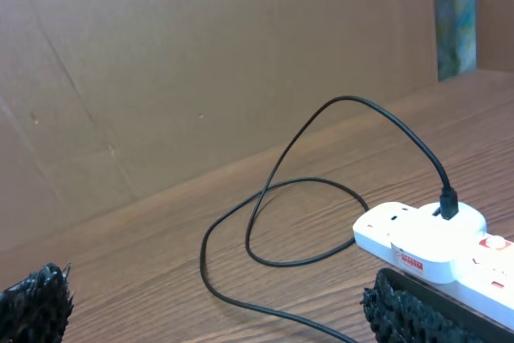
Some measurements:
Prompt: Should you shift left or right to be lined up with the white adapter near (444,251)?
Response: Right.

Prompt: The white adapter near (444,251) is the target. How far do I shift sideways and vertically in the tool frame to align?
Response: 0.164 metres to the right, 0.080 metres down.

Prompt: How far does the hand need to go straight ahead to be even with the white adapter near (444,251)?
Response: Approximately 0.113 metres.

